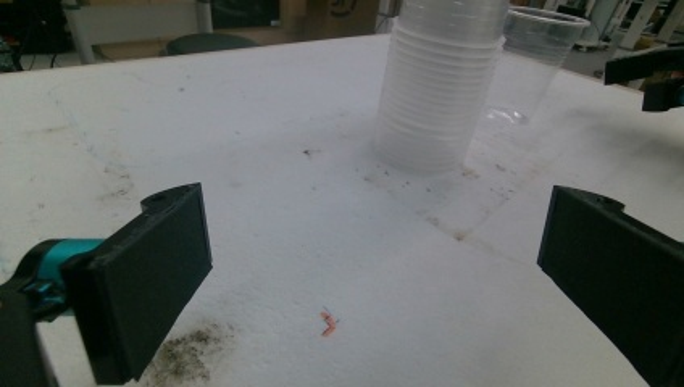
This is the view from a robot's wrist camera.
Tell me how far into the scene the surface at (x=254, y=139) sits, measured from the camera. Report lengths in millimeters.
254 millimetres.

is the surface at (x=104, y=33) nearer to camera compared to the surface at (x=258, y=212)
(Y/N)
N.

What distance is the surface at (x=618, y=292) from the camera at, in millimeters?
71 millimetres.

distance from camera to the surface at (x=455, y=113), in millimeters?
216 millimetres.

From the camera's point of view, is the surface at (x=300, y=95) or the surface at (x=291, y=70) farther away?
The surface at (x=291, y=70).

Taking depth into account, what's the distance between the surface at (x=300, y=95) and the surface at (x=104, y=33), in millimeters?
1490 millimetres.

